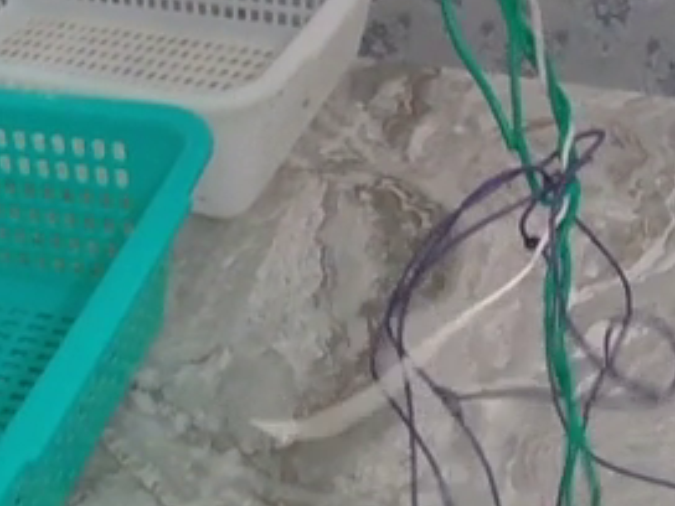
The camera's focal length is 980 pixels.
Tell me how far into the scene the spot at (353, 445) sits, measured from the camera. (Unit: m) about 0.428m
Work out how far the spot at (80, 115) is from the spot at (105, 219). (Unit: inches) about 2.1in
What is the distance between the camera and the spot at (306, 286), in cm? about 50.9cm
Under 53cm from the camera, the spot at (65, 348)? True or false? true
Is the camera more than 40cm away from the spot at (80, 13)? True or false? true
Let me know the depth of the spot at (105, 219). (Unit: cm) about 47.8cm
